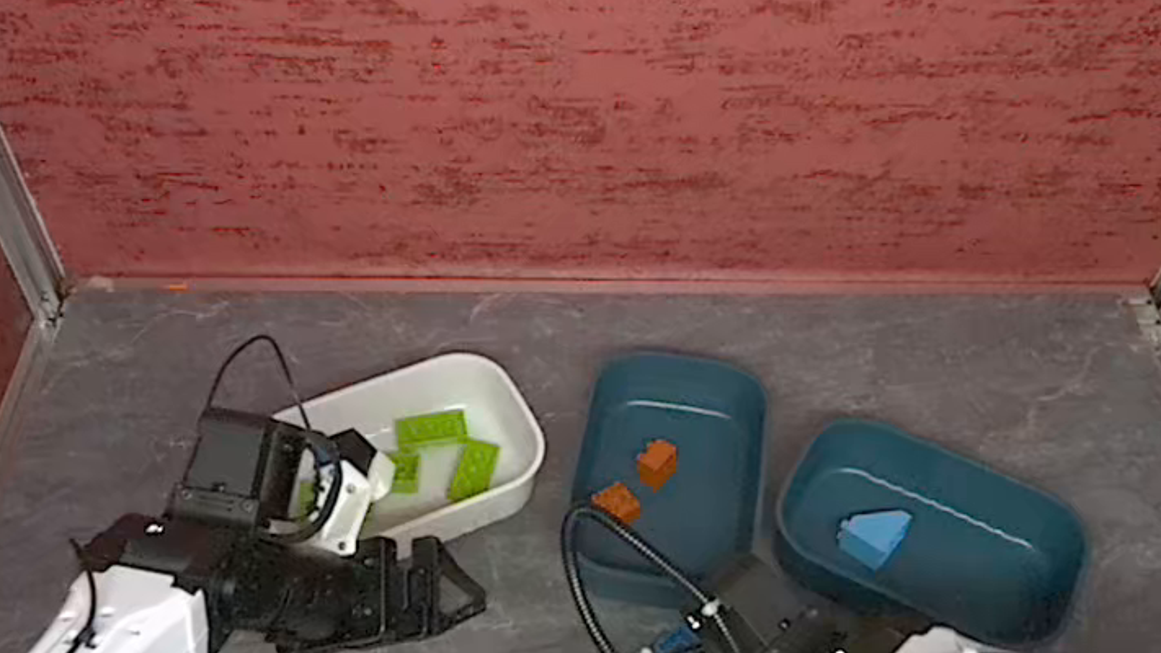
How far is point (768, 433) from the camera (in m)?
1.06
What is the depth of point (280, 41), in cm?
105.3
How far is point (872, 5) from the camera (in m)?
1.03
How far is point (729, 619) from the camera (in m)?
0.72
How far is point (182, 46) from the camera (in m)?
1.06
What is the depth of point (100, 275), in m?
1.29
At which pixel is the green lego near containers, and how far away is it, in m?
(425, 430), 1.124 m
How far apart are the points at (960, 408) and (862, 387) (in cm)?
9.5
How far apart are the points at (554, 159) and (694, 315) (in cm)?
22.4
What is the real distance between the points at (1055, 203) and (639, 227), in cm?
42.4
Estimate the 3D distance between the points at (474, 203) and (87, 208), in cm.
39.6
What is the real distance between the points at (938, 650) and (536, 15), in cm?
65.1
